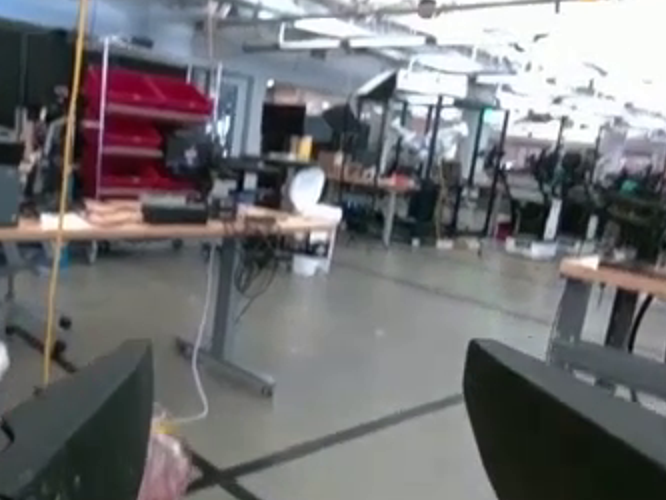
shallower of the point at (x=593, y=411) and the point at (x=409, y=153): the point at (x=593, y=411)
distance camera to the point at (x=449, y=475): 2.48 m
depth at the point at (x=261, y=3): 5.42 m
